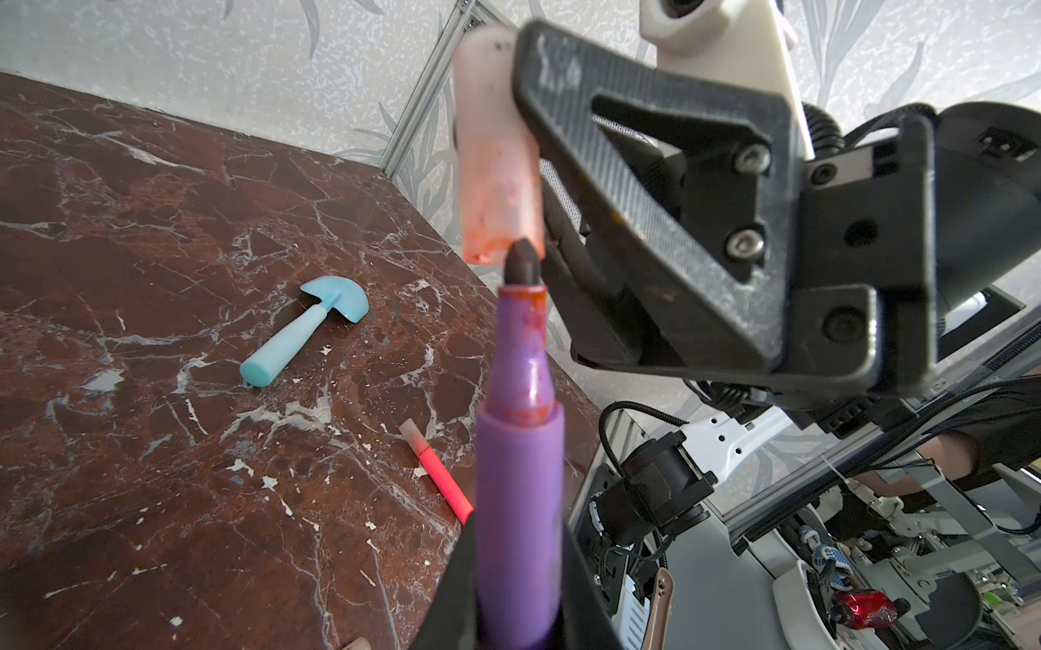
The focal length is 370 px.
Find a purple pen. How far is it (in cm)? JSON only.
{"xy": [518, 522], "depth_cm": 5.5}
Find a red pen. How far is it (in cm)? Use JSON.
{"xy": [446, 483], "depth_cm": 35.3}
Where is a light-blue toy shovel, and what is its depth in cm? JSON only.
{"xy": [341, 294], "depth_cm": 42.8}
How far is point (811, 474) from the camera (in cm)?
62.5
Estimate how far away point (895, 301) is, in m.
0.08
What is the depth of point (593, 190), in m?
0.07
